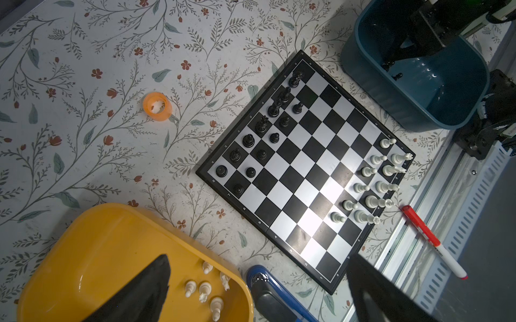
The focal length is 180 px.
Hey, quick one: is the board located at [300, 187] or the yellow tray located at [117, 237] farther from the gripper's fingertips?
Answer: yellow tray
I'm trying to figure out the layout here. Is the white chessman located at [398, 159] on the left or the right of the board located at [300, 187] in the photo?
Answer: right
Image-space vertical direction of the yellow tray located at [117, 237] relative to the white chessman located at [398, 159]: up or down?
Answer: down
